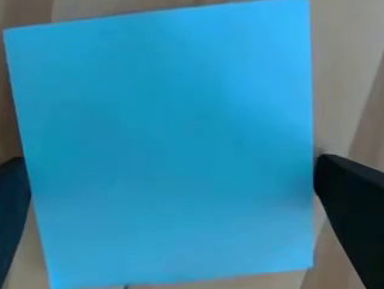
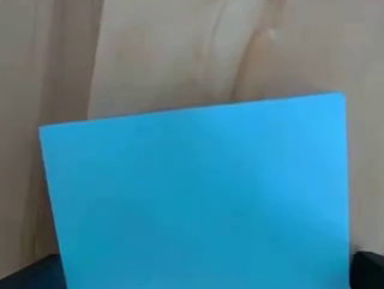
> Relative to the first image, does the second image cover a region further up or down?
Up.
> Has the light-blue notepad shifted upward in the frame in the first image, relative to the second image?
Yes.
